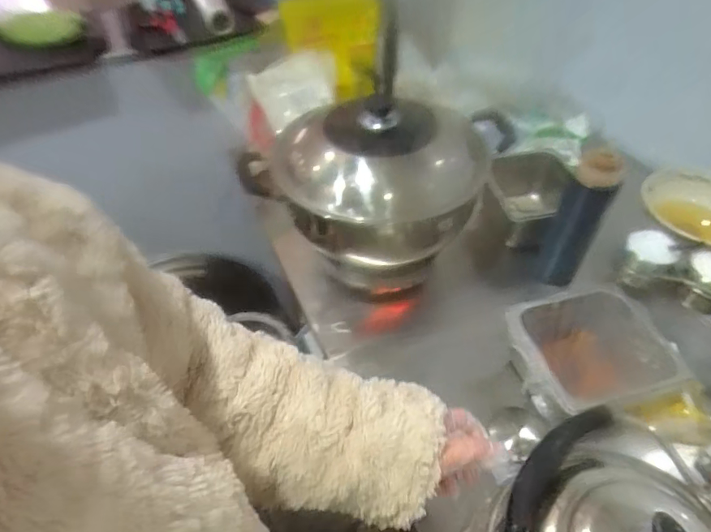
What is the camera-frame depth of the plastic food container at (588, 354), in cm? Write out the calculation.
Edges: (526, 391), (675, 345)
True size across the view ≈ 19.7 cm
Size in the image = √((675 − 526)² + (391 − 345)²) = 156 px
Focal length ≈ 470 px
Distance from the camera = focal length × true size ÷ size in the image = 470 × 19.7 ÷ 156 = 59.4 cm
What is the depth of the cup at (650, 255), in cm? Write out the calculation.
Edges: (621, 258), (681, 258)
True size across the view ≈ 9.3 cm
Size in the image = 681 − 621 = 60 px
Distance from the camera = focal length × true size ÷ size in the image = 470 × 9.3 ÷ 60 = 72.8 cm
